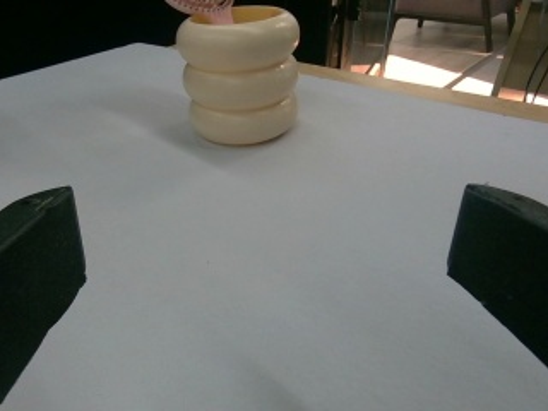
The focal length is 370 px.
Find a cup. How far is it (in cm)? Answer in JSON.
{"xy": [242, 72], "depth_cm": 29.6}
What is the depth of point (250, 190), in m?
0.274
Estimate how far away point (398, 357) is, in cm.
16.2
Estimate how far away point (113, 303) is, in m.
0.199
